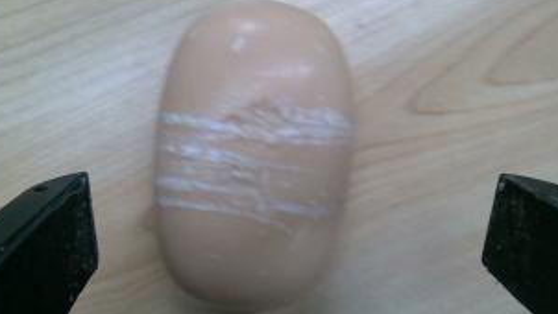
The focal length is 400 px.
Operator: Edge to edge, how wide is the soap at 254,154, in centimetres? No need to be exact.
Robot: About 5 cm across.
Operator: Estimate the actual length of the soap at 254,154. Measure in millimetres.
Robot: Maybe 88 mm.
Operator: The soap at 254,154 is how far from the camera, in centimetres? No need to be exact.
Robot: The depth is 11 cm.
